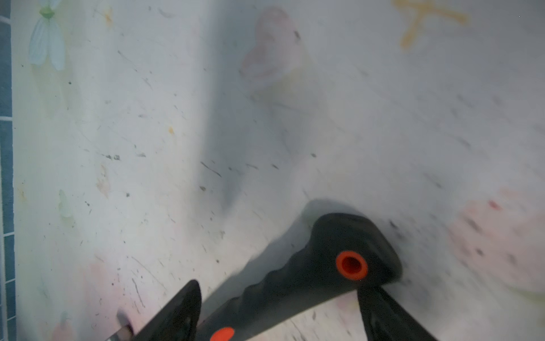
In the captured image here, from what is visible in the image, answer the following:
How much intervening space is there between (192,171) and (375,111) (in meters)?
0.12

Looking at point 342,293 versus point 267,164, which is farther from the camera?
point 267,164

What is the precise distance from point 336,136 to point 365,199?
1.21 inches

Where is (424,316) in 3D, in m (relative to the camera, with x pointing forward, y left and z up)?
(0.087, -0.068, -0.059)

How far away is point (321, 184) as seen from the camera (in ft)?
0.32

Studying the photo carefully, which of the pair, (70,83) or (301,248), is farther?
(70,83)

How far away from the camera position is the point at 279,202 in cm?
11.0

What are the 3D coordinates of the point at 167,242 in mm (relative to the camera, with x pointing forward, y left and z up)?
(159, 90, -51)

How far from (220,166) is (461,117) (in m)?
0.12

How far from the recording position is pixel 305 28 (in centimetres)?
9.1

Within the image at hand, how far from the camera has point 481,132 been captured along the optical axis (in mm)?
71

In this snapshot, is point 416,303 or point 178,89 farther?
point 178,89

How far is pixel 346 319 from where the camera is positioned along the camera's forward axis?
0.10m

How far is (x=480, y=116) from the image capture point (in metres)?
0.07

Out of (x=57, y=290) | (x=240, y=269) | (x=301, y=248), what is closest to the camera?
(x=301, y=248)

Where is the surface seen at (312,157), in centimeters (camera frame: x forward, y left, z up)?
(9.8, -1.9, 0.9)

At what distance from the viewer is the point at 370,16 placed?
0.08 meters

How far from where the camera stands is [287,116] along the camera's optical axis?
101 mm

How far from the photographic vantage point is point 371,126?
0.280 ft

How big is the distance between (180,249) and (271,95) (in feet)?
0.43

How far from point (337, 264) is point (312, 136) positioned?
5.6cm

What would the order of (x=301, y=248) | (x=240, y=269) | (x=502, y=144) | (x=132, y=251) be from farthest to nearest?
(x=132, y=251), (x=240, y=269), (x=301, y=248), (x=502, y=144)

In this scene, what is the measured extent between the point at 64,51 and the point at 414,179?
30.7 cm
